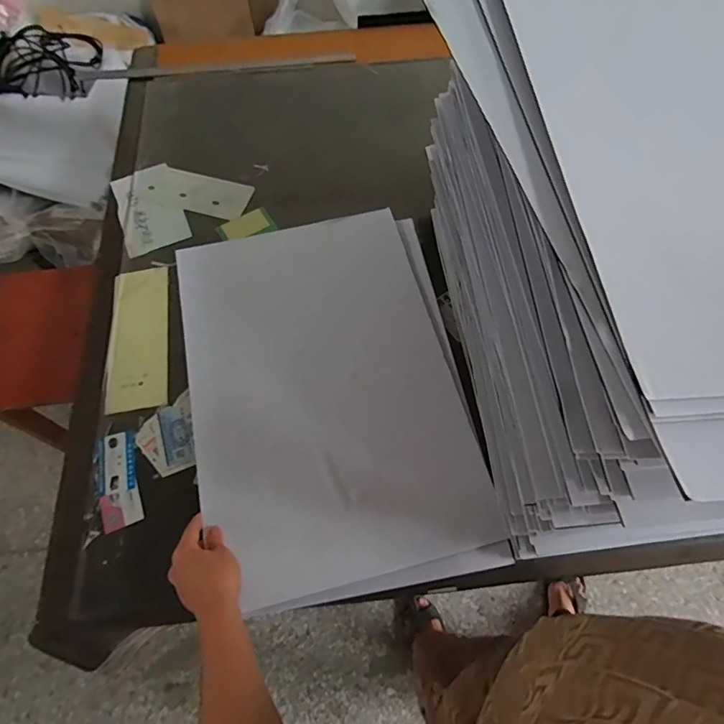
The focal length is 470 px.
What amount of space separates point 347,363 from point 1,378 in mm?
830

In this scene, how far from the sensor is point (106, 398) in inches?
28.95

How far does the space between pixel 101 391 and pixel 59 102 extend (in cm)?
112.7

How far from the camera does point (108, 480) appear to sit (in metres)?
0.679

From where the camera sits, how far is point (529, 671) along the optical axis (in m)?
0.369

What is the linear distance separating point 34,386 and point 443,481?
96.9cm

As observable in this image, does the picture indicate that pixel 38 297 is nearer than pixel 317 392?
No

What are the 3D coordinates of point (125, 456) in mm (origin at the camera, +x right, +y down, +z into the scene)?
(-353, 141, 695)

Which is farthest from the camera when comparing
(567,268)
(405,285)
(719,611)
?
(719,611)

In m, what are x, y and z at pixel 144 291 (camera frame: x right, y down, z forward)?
(-0.387, -0.126, 0.829)

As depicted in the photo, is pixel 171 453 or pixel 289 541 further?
pixel 171 453

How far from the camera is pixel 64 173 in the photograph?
4.850 feet

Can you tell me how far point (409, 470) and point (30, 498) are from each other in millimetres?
1499

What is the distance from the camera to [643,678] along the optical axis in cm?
29.2

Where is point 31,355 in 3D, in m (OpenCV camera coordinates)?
(-0.764, -0.016, 1.075)

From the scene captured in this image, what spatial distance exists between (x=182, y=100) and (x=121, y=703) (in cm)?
151.6

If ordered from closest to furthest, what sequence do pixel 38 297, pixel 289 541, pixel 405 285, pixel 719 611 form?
pixel 289 541
pixel 405 285
pixel 38 297
pixel 719 611

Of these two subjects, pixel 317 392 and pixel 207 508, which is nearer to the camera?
pixel 207 508

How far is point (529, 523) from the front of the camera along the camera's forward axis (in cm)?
53.2

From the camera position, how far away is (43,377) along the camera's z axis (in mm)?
1089

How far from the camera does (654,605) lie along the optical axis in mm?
1276

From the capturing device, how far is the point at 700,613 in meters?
1.257

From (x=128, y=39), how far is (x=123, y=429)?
1.556 m
